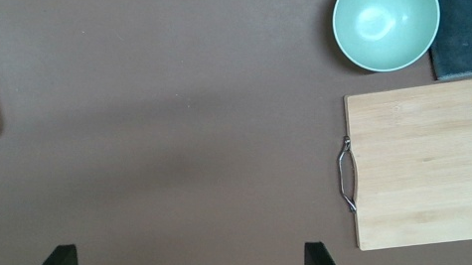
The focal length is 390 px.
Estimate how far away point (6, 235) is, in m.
0.611
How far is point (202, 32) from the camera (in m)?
0.549
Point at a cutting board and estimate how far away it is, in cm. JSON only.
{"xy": [439, 167], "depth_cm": 54.9}
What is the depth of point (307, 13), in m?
0.538
